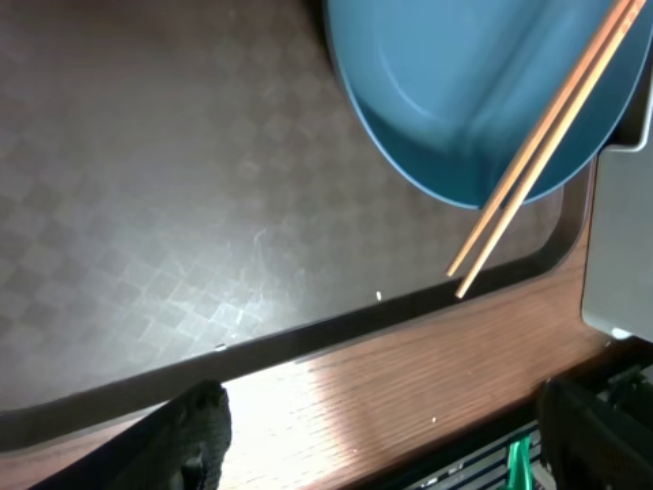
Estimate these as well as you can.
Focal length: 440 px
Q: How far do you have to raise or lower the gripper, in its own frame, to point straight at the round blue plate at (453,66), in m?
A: up 0.053 metres
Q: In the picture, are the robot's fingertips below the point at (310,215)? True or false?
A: true
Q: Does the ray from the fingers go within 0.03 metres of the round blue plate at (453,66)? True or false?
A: false
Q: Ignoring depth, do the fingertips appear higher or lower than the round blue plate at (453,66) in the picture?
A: lower
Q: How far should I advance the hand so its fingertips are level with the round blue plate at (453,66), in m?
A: approx. 0.203 metres
